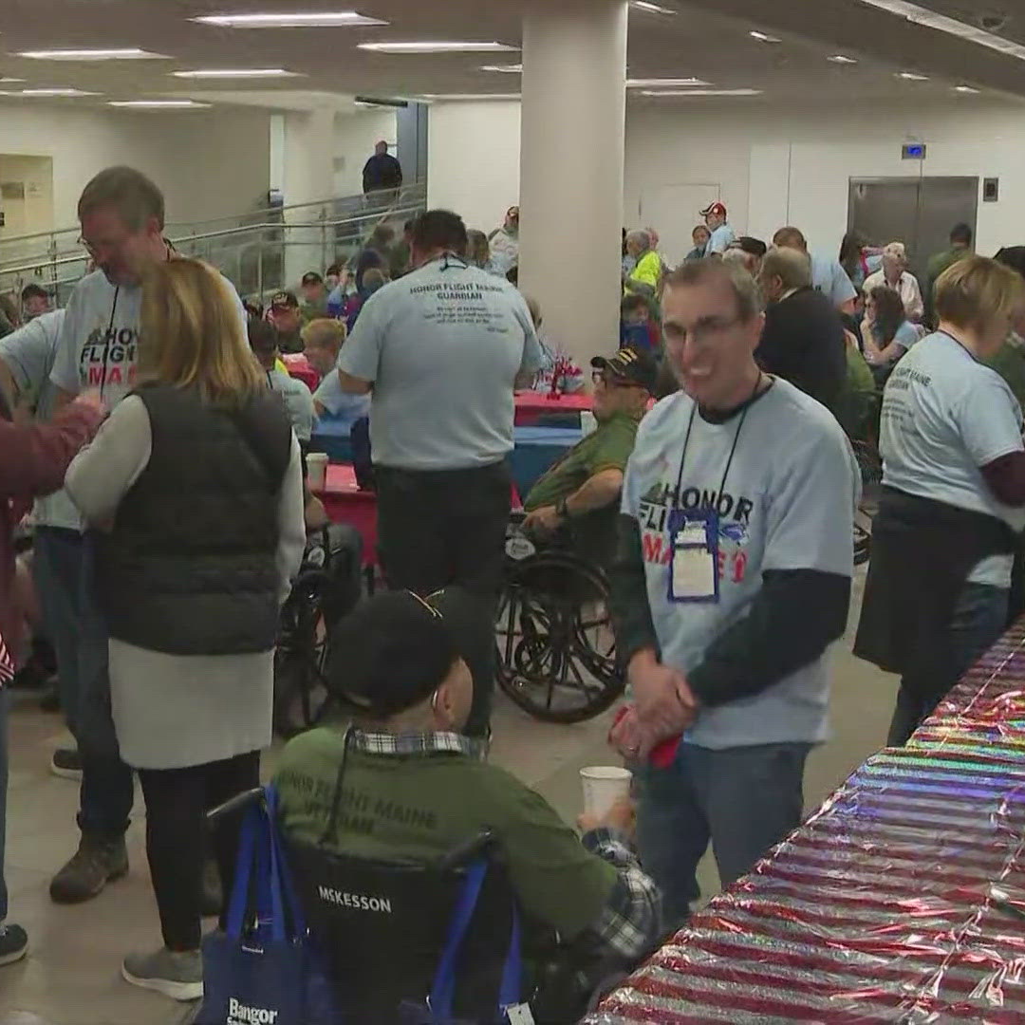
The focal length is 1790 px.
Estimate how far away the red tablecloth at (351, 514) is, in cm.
612.5
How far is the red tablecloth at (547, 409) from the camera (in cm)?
875.8
